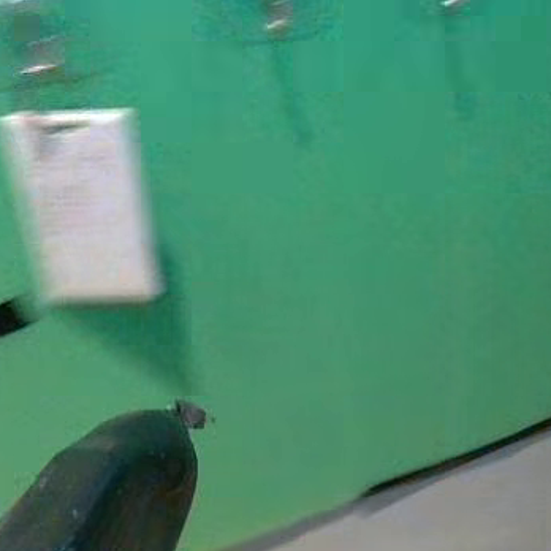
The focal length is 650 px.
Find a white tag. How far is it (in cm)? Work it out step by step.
Position in the image: (75, 160)
Edges: (65, 111), (95, 299)
Size in pixels = sqrt((95 - 65)^2 + (299 - 111)^2) = 190 px
Real size ≈ 7.6 cm
Depth = focal length * real size / size in pixels = 650 * 7.6 / 190 = 26.0 cm
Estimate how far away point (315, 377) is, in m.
0.359
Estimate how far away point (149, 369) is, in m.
0.314
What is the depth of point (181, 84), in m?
0.261
